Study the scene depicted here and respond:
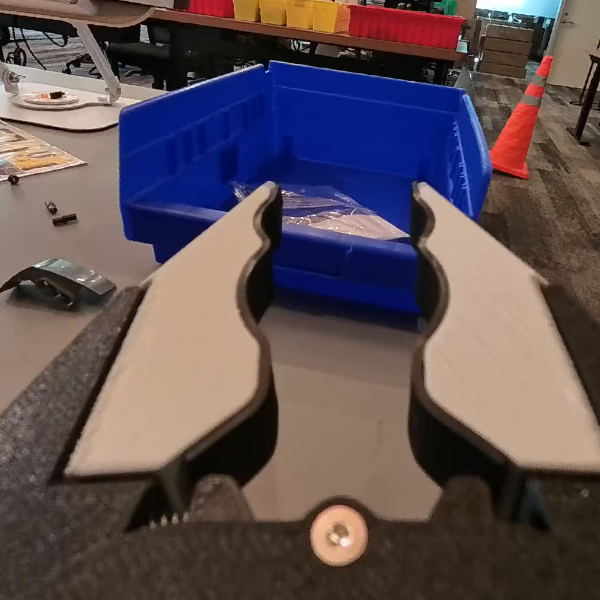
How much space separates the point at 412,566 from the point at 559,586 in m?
0.015

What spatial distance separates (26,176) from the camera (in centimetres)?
44.2

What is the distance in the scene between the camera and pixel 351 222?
1.260ft

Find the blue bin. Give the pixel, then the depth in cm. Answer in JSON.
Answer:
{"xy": [213, 152], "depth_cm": 38.6}

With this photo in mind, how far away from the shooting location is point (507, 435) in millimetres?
67

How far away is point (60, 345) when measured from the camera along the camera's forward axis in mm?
266

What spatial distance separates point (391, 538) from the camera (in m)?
0.055

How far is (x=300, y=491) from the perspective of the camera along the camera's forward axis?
0.665 ft

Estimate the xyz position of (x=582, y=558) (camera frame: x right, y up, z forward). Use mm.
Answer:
(30, -27, 52)

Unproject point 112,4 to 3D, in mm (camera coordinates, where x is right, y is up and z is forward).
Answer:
(-194, 315, 488)

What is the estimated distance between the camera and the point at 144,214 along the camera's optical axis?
0.289 metres

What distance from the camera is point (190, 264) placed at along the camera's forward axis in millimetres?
103
